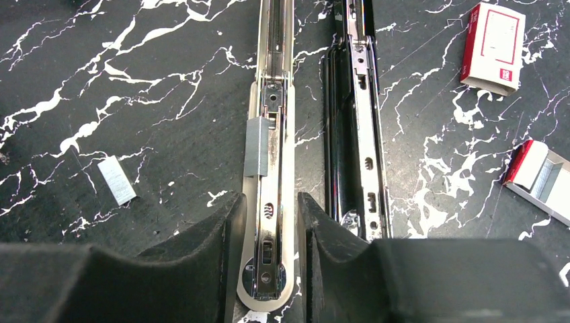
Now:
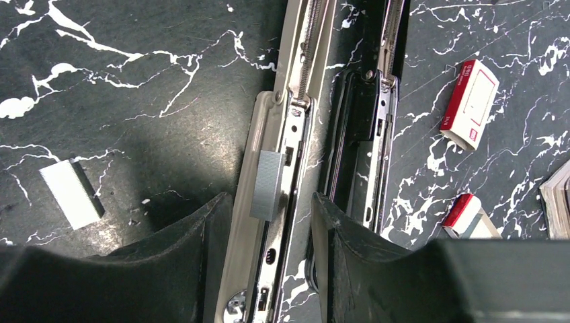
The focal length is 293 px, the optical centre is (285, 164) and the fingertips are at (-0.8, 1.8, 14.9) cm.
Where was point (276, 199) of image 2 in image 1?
[263, 156]
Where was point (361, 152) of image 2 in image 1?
[350, 110]
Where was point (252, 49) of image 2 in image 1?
[241, 56]
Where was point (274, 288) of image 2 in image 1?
[278, 241]
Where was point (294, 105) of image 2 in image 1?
[270, 80]
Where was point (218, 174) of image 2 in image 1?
[226, 156]
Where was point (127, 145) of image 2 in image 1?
[155, 143]
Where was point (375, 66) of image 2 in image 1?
[345, 32]
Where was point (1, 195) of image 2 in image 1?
[80, 187]
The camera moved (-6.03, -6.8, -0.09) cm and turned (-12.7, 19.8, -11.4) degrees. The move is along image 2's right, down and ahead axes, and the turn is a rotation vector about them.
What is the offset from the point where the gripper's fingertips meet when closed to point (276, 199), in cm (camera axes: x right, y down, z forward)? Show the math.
Match in image 1: (263, 156)
Lens distortion: small
With the camera's turn undone = (263, 156) rotated by (12.7, -19.8, 11.4) degrees = (161, 70)
Shift in y = 70 - 199 = -129 px
Pixels from centre = 70 - 164 = -94 px
Depth = (focal length × move down - pixels from centre × move ahead) / shift = (293 × (-6.8) - (-94) × (-0.09)) / (-129) = (-1992.4 - 8.46) / (-129) = -2000.86 / (-129) = 15.5 cm
Right of the camera = (x - centre x) × depth / focal length = (276 - 285) × 15.5 / 293 = -0.5 cm
Down from the camera = (y - centre y) × depth / focal length = (199 - 164) × 15.5 / 293 = 1.9 cm
From the fingertips = (right, down, depth) - fingertips = (-0.5, 1.9, 15.5) - (-0.8, 1.8, 14.9) = (0.3, 0.1, 0.6) cm
Would closing now pinch that exact spot? yes
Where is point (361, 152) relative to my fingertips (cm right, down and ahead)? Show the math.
Match in image 1: (350, 110)
Lens distortion: small
With the camera's turn undone = (350, 110) rotated by (12.7, -19.8, 11.4) degrees = (265, 45)
Shift in y = 45 - 152 = -107 px
Pixels from centre = 45 - 164 = -119 px
Depth = (focal length × move down - pixels from centre × move ahead) / shift = (293 × (-6.8) - (-119) × (-0.09)) / (-107) = (-1992.4 - 10.71) / (-107) = -2003.11 / (-107) = 18.7 cm
Right of the camera = (x - centre x) × depth / focal length = (361 - 285) × 18.7 / 293 = 4.9 cm
Down from the camera = (y - centre y) × depth / focal length = (152 - 164) × 18.7 / 293 = -0.8 cm
From the fingertips = (right, down, depth) - fingertips = (4.9, -0.8, 18.7) - (-0.8, 1.8, 14.9) = (5.7, -2.6, 3.8) cm
Would closing now pinch that exact spot? no
